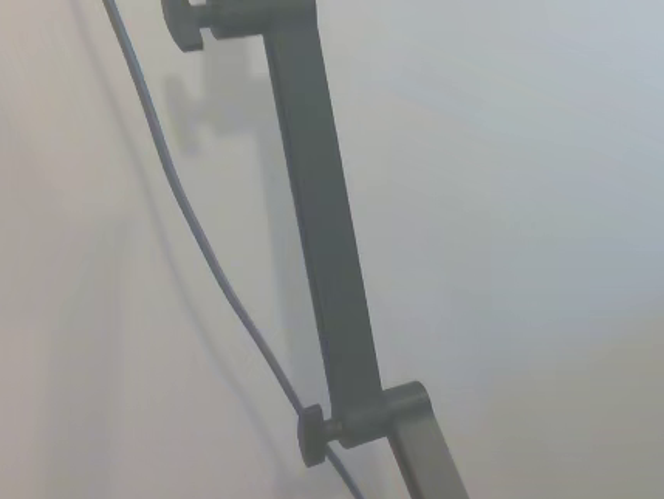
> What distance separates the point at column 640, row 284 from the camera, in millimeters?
About 772 mm.
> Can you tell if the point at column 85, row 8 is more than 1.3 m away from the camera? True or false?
False.
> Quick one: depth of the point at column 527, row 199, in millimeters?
About 705 mm.
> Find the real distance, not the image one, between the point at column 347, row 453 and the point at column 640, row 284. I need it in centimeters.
About 27.4 cm.
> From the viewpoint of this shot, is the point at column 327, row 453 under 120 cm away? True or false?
True.
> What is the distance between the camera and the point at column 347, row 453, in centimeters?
About 73.0 cm.
